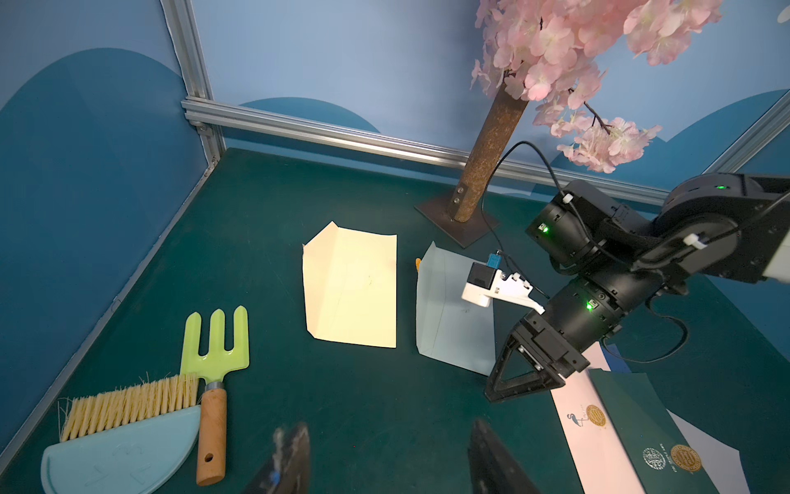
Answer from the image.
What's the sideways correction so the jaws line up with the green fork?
left by 20.9 cm
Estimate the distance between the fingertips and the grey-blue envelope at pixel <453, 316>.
34.2 cm
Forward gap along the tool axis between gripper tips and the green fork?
19.9 cm
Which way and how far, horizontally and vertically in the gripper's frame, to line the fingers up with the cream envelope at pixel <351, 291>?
left by 5.8 cm / down by 12.9 cm
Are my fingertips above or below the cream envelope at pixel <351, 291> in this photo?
below
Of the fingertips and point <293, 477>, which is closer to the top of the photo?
the fingertips
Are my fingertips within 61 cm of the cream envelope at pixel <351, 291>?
yep
